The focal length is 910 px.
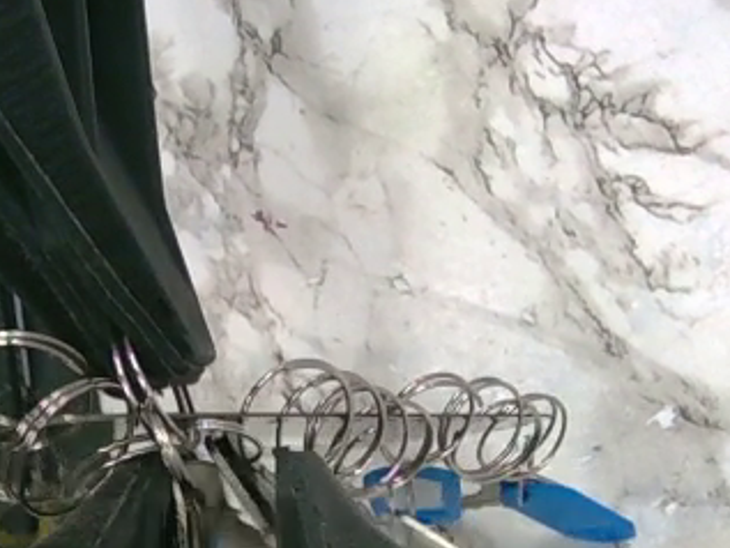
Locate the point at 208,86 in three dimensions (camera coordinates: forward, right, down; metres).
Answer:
(0.379, -0.066, -0.078)

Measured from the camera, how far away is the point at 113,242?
12.4 cm

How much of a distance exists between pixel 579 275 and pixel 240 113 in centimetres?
14.9

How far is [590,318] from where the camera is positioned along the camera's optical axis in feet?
1.001

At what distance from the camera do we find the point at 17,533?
290 millimetres

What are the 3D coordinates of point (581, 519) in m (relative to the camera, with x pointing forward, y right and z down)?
(0.253, 0.060, 0.068)

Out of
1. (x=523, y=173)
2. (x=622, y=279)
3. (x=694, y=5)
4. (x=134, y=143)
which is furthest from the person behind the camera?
(x=694, y=5)

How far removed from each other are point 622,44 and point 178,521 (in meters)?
0.288

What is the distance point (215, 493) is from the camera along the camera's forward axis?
137mm

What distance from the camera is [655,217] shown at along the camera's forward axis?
0.321 meters

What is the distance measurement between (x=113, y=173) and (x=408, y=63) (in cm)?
25.6

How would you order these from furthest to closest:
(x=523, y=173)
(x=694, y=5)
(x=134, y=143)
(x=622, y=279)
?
(x=694, y=5)
(x=523, y=173)
(x=622, y=279)
(x=134, y=143)

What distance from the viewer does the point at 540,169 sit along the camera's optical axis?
33.7cm

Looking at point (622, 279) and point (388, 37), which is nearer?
point (622, 279)

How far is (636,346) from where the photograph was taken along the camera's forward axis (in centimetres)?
29.8

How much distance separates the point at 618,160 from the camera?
33.5 centimetres

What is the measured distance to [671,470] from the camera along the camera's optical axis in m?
0.277

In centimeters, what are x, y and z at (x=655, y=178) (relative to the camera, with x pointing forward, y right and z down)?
(32.9, 9.9, -3.2)

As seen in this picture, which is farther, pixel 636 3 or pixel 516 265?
pixel 636 3

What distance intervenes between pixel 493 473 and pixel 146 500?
0.543ft

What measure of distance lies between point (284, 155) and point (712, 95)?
0.156 m

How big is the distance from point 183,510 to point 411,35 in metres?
0.281

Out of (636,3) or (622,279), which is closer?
(622,279)
